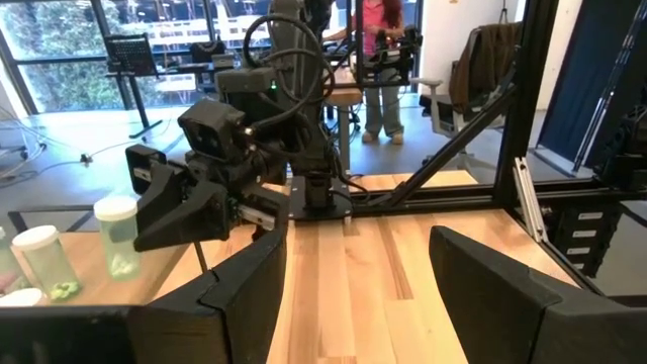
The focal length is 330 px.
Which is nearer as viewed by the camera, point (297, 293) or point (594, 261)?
point (297, 293)

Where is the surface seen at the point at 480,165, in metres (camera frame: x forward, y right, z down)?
(2.575, 1.214, -0.156)

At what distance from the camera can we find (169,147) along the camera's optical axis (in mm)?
3324

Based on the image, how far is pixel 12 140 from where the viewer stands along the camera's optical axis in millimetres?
3425

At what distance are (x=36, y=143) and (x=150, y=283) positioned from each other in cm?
436.4

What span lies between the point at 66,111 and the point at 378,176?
4957 mm

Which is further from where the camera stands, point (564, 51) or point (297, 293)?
point (564, 51)

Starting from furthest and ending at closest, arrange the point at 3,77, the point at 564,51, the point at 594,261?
the point at 3,77
the point at 564,51
the point at 594,261

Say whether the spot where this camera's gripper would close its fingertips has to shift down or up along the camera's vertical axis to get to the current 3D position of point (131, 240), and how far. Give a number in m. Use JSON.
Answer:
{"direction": "down", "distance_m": 0.023}

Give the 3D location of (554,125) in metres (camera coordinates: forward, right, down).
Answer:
(2.945, 2.067, -0.538)

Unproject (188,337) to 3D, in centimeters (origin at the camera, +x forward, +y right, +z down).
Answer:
(4.7, -2.0, 2.2)

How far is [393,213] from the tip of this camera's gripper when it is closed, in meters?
0.552

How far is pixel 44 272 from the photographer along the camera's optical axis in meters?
0.269

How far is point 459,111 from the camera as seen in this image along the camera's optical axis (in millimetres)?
2242

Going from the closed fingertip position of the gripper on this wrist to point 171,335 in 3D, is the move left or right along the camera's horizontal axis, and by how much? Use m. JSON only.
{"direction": "left", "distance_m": 0.031}

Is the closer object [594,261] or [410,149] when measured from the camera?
[594,261]

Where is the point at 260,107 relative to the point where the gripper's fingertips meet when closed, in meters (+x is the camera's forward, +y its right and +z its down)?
(0.245, -0.082, -0.103)

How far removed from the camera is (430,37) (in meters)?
3.945

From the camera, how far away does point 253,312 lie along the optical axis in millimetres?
74

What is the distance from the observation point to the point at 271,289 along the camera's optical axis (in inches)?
3.40

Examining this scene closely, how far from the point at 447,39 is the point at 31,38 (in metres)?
4.939

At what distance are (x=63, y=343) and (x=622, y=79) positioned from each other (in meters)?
3.266

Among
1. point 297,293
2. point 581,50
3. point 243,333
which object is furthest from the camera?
point 581,50

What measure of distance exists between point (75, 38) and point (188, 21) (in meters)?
1.408

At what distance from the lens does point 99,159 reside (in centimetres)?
322.9

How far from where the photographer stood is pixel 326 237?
59.0 centimetres

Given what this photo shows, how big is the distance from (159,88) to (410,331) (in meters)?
4.394
